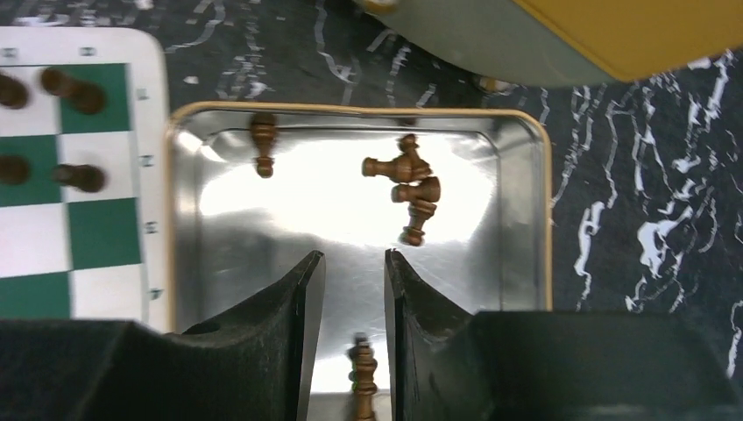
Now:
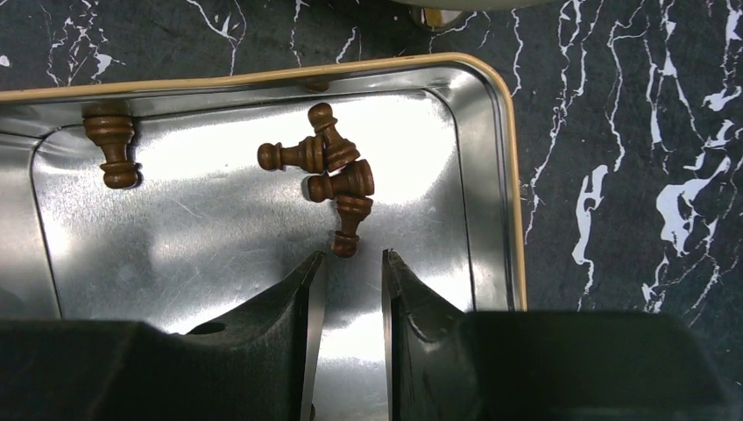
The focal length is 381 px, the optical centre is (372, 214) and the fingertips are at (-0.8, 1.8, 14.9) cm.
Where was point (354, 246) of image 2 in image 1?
[421, 238]
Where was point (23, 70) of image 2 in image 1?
[201, 87]
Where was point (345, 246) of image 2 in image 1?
[417, 237]
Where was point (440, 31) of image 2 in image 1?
[493, 94]
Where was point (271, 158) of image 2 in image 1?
[372, 168]
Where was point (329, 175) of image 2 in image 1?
[411, 185]
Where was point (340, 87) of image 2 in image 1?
[425, 124]
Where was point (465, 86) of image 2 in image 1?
[514, 133]
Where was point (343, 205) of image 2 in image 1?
[418, 206]
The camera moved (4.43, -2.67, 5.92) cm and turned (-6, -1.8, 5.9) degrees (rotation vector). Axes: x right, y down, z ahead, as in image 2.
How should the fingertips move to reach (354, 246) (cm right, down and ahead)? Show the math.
Same point in image 1: (421, 238)
Lens distortion: small
Corrected for the turn = (421, 238) rotated by (6, 1.8, -5.9) degrees = (433, 192)
Parallax in x = 433 - 354 = 79 px
Pixels from centre = 433 - 372 = 61 px
Depth = (focal length * move right - pixels from centre * move ahead) / parallax = (381 * 4.43 - 61 * 5.92) / 79 = (1687.83 - 361.12) / 79 = 1326.71 / 79 = 16.8 cm
Right of the camera = (x - centre x) * depth / focal length = (354 - 372) * 16.8 / 381 = -0.8 cm
Down from the camera = (y - centre y) * depth / focal length = (246 - 214) * 16.8 / 381 = 1.4 cm
From the fingertips = (right, down, depth) - fingertips = (-0.8, 1.4, 16.8) - (-0.8, 1.8, 14.9) = (0.0, -0.4, 1.9) cm
Would the fingertips close on that exact spot? maybe
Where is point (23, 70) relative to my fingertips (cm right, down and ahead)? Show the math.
Same point in image 1: (201, 87)
Lens distortion: small
Corrected for the turn = (201, 87) rotated by (6, 1.8, -5.9) degrees = (194, 62)
Parallax in x = 194 - 23 = 171 px
Pixels from centre = 194 - 372 = -178 px
Depth = (focal length * move right - pixels from centre * move ahead) / parallax = (381 * 4.43 - (-178) * 5.92) / 171 = (1687.83 - (-1053.76)) / 171 = 2741.59 / 171 = 16.0 cm
Right of the camera ≈ -14.8 cm
Down from the camera ≈ -6.1 cm
From the fingertips = (right, down, depth) - fingertips = (-14.8, -6.1, 16.0) - (-0.8, 1.8, 14.9) = (-14.0, -7.9, 1.1) cm
Would the fingertips close on that exact spot? no
